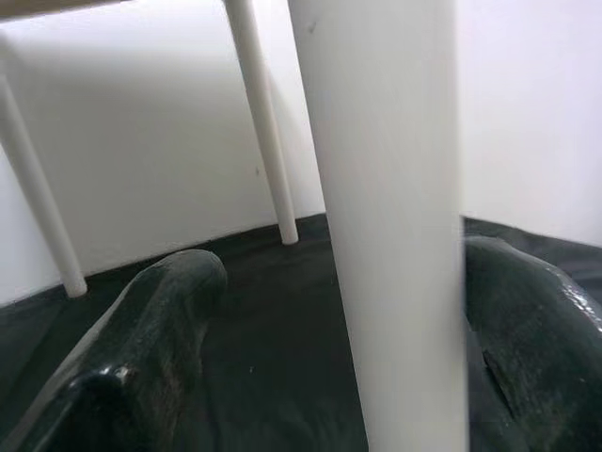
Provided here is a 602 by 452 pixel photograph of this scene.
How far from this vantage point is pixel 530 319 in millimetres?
69

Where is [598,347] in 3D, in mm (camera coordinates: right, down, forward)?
(45, 20, 58)

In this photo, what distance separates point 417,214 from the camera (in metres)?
0.09

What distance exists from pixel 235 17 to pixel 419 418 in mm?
492

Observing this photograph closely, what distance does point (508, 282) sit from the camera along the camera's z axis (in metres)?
0.07

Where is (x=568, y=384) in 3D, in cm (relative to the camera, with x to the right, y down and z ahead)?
(4.3, 2.6, 6.0)

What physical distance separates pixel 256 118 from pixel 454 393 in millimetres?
528

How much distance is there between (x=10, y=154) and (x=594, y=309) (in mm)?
690

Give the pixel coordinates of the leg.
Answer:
(389, 187)

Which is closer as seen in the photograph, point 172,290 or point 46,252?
point 172,290

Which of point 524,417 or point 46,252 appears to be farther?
point 46,252

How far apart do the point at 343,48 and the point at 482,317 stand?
63 millimetres

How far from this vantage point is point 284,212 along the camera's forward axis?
620 millimetres

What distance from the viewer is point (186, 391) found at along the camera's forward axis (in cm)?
7.4

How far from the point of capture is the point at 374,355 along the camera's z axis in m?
0.09

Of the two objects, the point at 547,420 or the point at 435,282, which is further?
the point at 435,282

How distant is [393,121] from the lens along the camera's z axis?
0.253 feet

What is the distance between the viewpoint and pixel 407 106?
0.249ft
